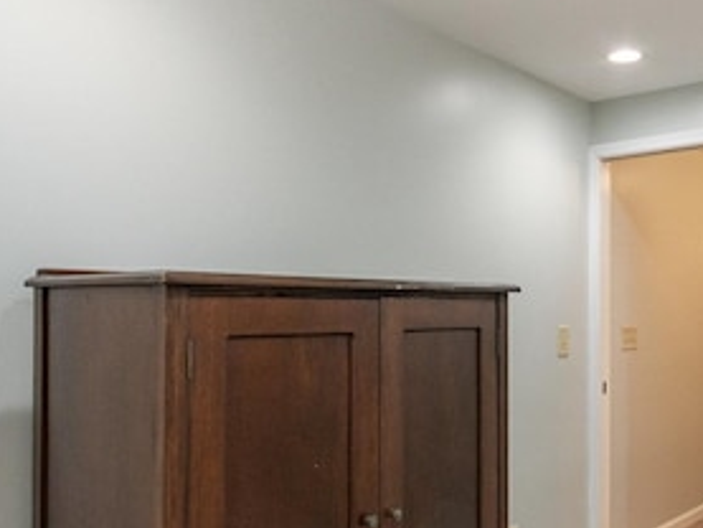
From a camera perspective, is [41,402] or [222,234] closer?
[41,402]

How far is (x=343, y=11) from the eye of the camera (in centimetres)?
258

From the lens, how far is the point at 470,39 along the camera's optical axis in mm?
2956

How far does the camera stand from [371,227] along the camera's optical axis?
2623 mm

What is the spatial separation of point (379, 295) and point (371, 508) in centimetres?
49

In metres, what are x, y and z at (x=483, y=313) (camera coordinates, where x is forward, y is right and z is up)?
(1.97, 0.36, -0.14)

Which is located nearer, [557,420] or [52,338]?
[52,338]

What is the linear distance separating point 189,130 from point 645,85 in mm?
2168

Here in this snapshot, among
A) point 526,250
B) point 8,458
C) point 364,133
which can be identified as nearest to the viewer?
point 8,458

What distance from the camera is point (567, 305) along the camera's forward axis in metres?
3.43

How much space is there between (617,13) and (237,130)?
1.39m

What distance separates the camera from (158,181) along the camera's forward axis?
6.84 feet

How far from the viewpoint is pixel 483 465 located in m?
1.92

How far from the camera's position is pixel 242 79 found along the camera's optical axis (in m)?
2.29

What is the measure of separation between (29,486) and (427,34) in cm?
202

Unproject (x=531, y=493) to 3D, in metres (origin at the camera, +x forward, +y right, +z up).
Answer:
(3.13, 0.81, -1.03)

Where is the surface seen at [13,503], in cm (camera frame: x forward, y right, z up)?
(177, -75, -55)

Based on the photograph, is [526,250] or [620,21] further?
[526,250]

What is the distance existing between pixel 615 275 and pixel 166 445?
293 centimetres

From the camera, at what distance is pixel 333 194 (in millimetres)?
2517

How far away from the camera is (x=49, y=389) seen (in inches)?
65.6

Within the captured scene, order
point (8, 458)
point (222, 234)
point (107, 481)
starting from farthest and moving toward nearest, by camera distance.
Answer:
point (222, 234) > point (8, 458) > point (107, 481)

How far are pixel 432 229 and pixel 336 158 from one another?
1.69 feet
